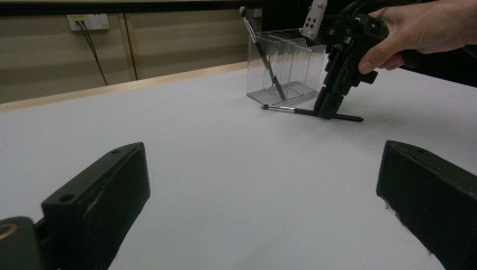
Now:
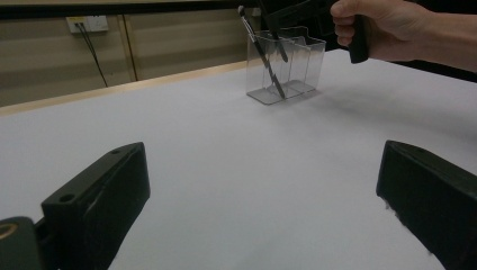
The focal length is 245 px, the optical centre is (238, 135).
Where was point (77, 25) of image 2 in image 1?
[77, 23]
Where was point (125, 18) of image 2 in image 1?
[126, 17]
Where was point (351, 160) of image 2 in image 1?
[350, 162]
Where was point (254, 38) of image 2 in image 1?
[256, 39]
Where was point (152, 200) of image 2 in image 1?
[151, 200]
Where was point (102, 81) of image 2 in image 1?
[102, 80]
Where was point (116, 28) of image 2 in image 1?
[117, 27]
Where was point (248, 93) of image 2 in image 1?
[248, 94]
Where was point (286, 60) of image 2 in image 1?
[287, 61]
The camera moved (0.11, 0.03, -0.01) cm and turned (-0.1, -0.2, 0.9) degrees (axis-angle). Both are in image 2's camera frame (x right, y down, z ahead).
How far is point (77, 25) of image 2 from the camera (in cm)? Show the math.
In image 1: (77, 23)
Lens distortion: small
With the camera's turn undone = (77, 23) rotated by (0.1, 0.2, -0.9) degrees = (76, 25)
Parallax in x = 76 - 77 = -1 px, too small to triangulate
Estimated depth ≈ 117.6 cm
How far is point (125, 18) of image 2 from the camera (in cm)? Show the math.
In image 1: (126, 17)
Lens distortion: small
With the camera's turn undone = (126, 17) rotated by (0.1, 0.2, -0.9) degrees = (125, 18)
Parallax in x = 125 - 125 = 0 px, too small to triangulate
Estimated depth ≈ 129.8 cm
